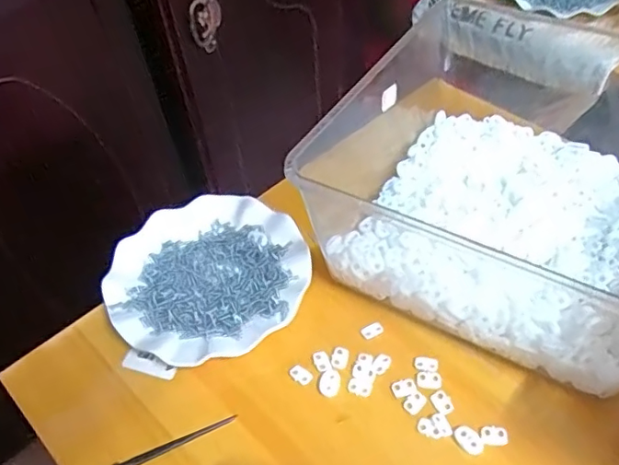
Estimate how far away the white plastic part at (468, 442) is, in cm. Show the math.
Edges: (457, 427), (482, 452)
Physical size: about 2.7 cm
Apparent size = sqrt((482 - 457)^2 + (452 - 427)^2) = 35 px
Focal length: about 560 px
Depth = focal length * physical size / apparent size = 560 * 2.7 / 35 = 43.2 cm
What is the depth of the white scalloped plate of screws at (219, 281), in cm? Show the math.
Edges: (102, 281), (311, 281)
Physical size: about 19.4 cm
Apparent size = 311 - 102 = 209 px
Depth = focal length * physical size / apparent size = 560 * 19.4 / 209 = 52.0 cm
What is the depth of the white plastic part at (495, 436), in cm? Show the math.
Edges: (480, 435), (508, 435)
Physical size: about 2.1 cm
Apparent size = 508 - 480 = 28 px
Depth = focal length * physical size / apparent size = 560 * 2.1 / 28 = 42.0 cm
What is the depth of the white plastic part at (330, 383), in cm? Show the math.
Edges: (330, 368), (330, 398)
Physical size: about 2.4 cm
Apparent size = 398 - 368 = 30 px
Depth = focal length * physical size / apparent size = 560 * 2.4 / 30 = 44.8 cm
